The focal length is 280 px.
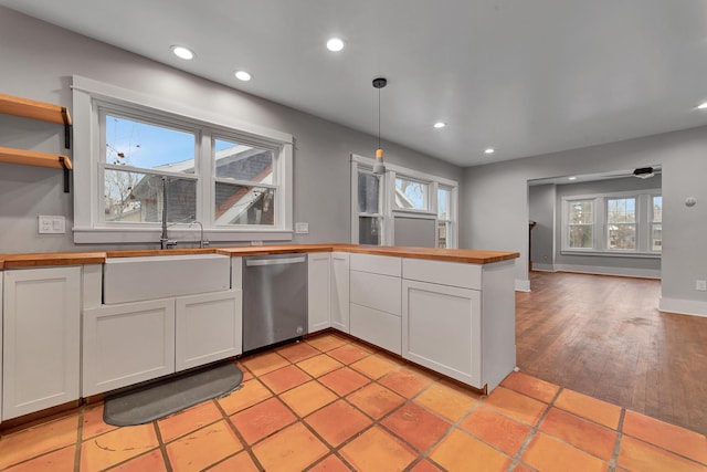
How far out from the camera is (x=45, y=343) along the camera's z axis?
1.51m

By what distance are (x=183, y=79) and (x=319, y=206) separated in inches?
69.5

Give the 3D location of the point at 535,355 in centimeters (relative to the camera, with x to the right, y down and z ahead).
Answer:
(156, 102, 243)

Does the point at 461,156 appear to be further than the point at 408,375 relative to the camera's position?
Yes

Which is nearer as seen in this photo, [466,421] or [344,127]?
[466,421]

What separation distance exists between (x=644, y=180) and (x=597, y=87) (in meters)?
6.10

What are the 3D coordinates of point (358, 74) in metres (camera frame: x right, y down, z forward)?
(0.04, -1.44, 2.53)

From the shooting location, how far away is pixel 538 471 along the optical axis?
1232 millimetres

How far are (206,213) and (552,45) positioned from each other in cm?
315

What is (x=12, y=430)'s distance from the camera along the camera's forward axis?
1458 mm

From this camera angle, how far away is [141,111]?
2312mm

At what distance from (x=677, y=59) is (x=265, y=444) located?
12.9 feet

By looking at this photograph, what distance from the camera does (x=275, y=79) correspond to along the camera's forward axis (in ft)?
8.55

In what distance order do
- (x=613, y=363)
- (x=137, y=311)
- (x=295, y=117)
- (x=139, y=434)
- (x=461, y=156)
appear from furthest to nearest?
1. (x=461, y=156)
2. (x=295, y=117)
3. (x=613, y=363)
4. (x=137, y=311)
5. (x=139, y=434)

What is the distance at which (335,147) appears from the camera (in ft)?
11.8

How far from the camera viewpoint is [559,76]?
2.53 m

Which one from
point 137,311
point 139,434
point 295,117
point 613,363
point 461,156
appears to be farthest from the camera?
point 461,156

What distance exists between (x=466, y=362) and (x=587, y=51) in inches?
97.8

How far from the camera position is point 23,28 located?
1.86 metres

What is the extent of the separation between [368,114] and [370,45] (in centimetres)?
125

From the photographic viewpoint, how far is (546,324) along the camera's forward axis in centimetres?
326

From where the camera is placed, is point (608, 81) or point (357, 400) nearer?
point (357, 400)

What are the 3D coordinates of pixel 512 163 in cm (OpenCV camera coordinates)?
(299, -138, 536)
